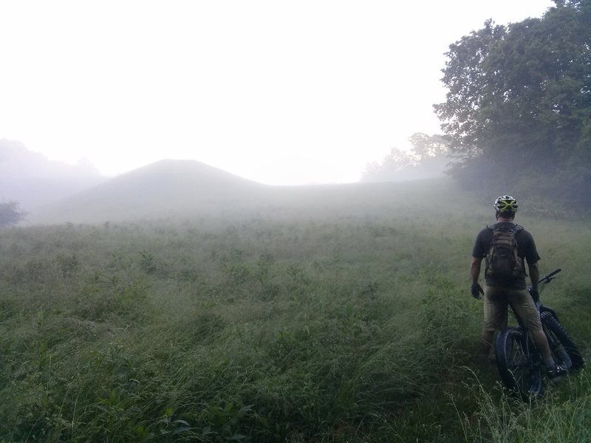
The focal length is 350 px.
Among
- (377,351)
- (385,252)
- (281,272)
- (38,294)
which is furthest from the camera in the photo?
(385,252)

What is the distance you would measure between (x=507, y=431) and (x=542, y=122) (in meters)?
25.0

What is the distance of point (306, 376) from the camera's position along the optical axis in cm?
372

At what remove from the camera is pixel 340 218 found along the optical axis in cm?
2000

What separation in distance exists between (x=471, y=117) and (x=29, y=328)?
3059cm

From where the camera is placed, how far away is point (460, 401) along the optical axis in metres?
3.89

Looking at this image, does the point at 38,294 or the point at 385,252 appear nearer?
the point at 38,294

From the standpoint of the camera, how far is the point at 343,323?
204 inches

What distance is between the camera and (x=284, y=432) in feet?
10.9

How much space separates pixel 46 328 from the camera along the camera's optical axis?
15.3 ft

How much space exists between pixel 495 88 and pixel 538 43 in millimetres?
3500

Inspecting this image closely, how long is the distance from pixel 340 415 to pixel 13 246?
38.9ft

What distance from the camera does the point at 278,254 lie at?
35.2 feet

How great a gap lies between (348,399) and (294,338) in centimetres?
107

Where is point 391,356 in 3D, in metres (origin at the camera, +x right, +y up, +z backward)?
(1.21, -1.69, -4.36)

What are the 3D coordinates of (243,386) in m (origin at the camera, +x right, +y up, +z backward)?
(-0.55, -1.73, -3.63)

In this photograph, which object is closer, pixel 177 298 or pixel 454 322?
pixel 454 322

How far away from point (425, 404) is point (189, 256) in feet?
25.1

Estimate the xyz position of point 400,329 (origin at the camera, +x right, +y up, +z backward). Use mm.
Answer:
(1510, -1563, -5012)

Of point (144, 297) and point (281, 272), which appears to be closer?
point (144, 297)

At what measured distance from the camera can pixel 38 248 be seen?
1104 centimetres

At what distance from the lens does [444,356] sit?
4633mm

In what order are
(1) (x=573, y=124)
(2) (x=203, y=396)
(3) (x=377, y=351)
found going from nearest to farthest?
(2) (x=203, y=396) → (3) (x=377, y=351) → (1) (x=573, y=124)
